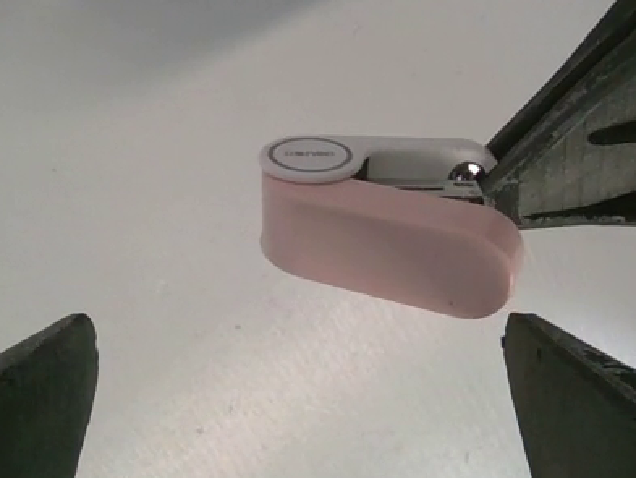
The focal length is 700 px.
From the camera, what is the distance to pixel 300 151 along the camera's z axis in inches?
6.97

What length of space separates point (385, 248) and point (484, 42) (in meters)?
0.166

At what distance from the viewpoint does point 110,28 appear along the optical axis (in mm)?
229

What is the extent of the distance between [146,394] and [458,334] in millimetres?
140

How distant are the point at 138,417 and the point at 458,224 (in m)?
0.156

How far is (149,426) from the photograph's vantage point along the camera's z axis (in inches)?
10.19

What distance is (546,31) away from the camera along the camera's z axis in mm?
306

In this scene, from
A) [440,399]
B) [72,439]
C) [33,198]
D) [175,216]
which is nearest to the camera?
[72,439]

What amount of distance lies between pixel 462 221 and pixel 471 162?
0.108 ft

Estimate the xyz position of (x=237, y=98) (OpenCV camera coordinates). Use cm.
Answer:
(-2.9, -5.1, 25.2)

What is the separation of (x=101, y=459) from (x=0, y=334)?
6.0cm

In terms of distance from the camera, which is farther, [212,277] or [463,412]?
[463,412]

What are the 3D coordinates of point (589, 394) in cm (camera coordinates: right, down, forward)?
(4.1, 2.4, 10.6)

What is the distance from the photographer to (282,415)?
0.282m

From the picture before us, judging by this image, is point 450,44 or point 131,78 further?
point 450,44

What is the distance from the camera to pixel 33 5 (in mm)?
218

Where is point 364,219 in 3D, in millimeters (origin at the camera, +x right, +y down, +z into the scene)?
(11, -4, 161)

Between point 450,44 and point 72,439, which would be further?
point 450,44

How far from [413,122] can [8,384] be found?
212 millimetres

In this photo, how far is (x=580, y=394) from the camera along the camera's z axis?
4.32 inches

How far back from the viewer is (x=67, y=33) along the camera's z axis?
22.4 cm

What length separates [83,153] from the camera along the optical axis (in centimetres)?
23.2

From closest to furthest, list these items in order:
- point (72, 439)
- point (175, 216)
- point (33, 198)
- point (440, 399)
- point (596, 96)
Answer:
point (72, 439) → point (596, 96) → point (33, 198) → point (175, 216) → point (440, 399)
